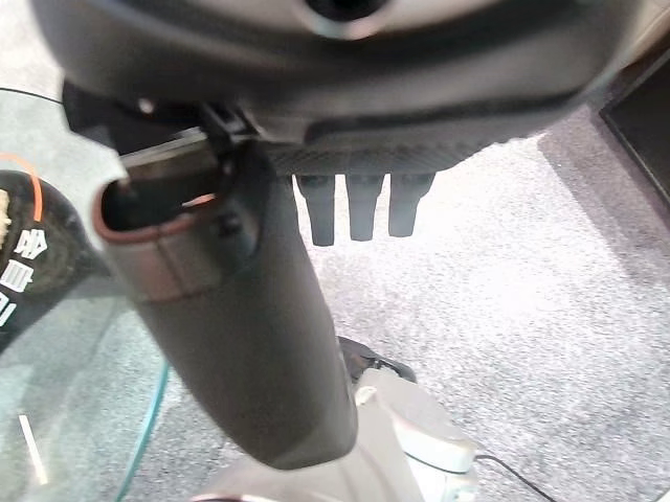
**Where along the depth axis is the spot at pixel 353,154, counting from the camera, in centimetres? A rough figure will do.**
6 centimetres.

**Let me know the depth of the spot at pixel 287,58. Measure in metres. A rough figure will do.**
0.04 metres.

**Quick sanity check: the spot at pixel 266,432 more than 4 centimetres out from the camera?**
Yes.

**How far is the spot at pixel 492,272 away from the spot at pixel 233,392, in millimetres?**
548 millimetres.

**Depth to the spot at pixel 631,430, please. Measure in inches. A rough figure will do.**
19 inches.

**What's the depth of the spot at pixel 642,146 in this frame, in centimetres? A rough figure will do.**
54 centimetres.

